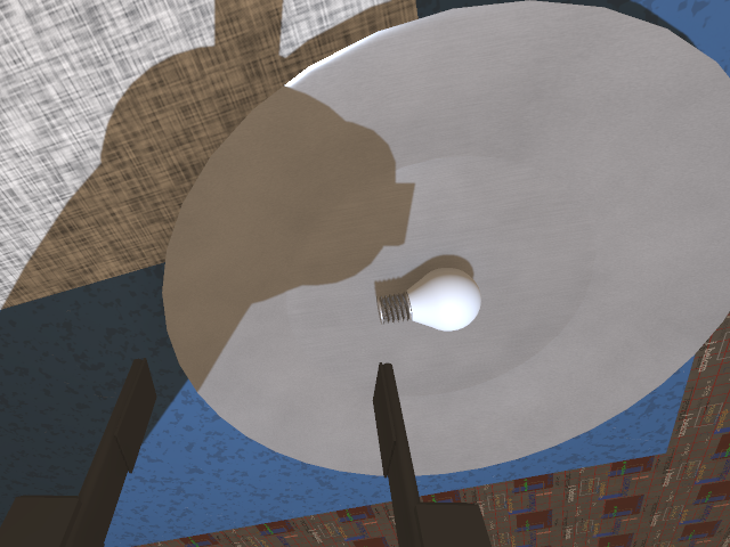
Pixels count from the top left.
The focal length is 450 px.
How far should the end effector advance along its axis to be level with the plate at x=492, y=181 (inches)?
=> ~3.4 in
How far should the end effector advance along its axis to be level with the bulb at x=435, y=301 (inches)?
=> ~2.4 in
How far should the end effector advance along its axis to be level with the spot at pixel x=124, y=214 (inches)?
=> ~3.4 in
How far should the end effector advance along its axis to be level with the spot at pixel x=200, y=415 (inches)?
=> ~3.4 in
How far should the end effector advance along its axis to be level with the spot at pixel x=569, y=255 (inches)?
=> ~3.4 in
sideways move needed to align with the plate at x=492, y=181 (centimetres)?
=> Right: 9.0 cm
